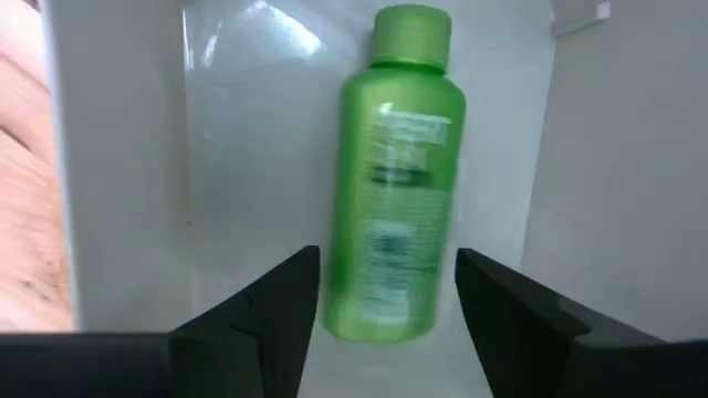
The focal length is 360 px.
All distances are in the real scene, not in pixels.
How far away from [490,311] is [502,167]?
70 mm

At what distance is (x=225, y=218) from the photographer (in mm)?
127

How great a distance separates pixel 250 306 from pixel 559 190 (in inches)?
4.35

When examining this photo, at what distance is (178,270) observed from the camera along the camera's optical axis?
117 mm

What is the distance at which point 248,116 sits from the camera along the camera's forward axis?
12.1 cm

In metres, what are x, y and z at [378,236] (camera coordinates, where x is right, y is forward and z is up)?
(0.007, 0.102, -0.010)

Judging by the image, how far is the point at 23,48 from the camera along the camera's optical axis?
11.0cm

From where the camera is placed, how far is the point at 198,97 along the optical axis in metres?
0.12

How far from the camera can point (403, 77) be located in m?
0.10

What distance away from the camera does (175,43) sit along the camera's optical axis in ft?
0.36

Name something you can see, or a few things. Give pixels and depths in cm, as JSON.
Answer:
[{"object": "green mini bottle", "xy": [399, 176], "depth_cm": 10.0}]

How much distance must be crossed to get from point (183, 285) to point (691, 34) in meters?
0.16

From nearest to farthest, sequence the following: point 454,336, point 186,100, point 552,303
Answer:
point 552,303 < point 186,100 < point 454,336

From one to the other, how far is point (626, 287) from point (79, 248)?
0.443ft

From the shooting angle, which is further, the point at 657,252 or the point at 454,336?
the point at 454,336

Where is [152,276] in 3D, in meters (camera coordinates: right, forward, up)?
(-0.056, 0.099, -0.021)

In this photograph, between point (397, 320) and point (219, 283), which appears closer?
point (397, 320)

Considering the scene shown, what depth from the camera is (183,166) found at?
0.387 feet
